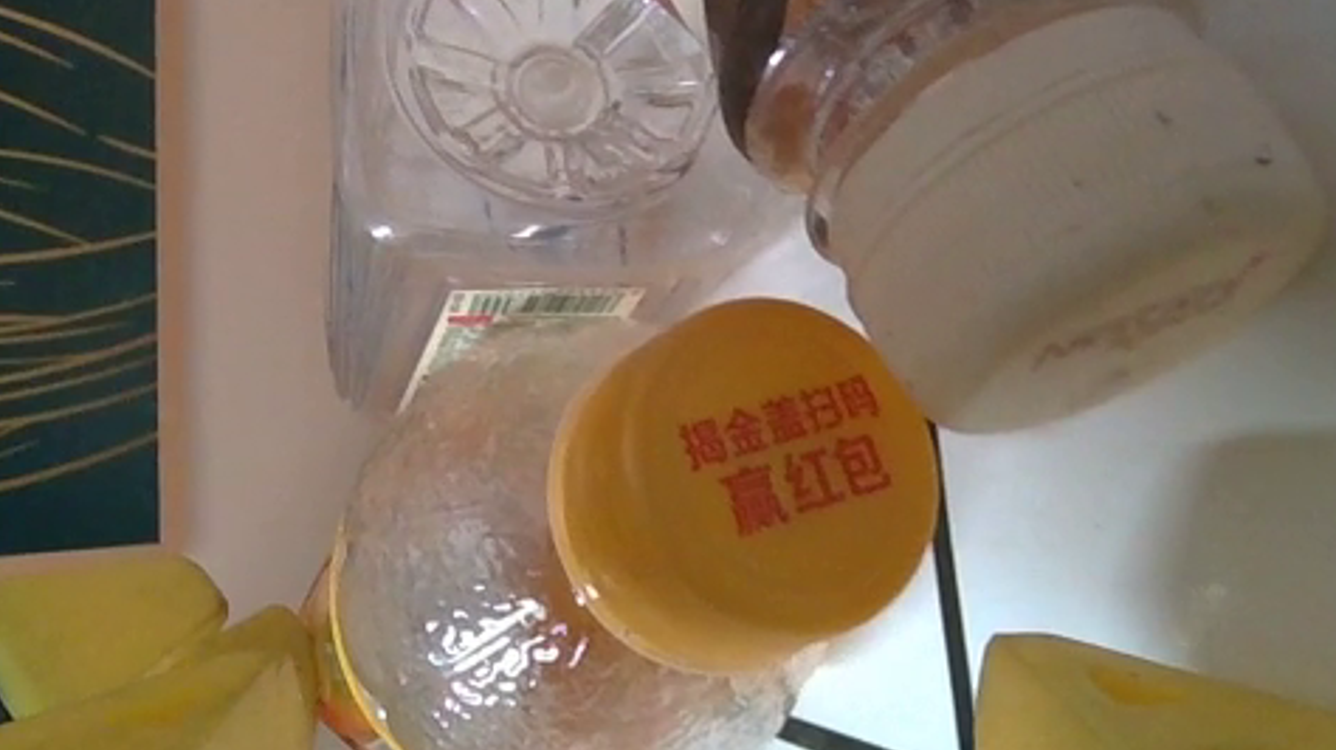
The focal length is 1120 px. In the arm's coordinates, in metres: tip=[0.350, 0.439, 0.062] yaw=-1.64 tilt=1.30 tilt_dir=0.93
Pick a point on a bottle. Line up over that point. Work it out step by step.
Bottle: at (615, 528)
Spot straight below the gripper: (684, 699)
Error right in the image ~ 0.003 m
Error up in the image ~ 0.015 m
Image right, in the arm's axes = (cos(yaw), sin(yaw)) = (cos(-1.64), sin(-1.64)) = (-0.069, -0.998)
Image up, in the arm's axes = (-sin(yaw), cos(yaw)) = (0.998, -0.069)
Move = error right * image right + error up * image up = 0.003 * (-0.069, -0.998) + 0.015 * (0.998, -0.069) = (0.015, -0.004) m
Goal = tip + move = (0.350, 0.439) + (0.015, -0.004) = (0.365, 0.435) m
Length of the move = sqrt(0.015**2 + (-0.004)**2) = 0.016 m
Lined up before the move (within 0.02 m)? 0.016 < 0.02, so yes
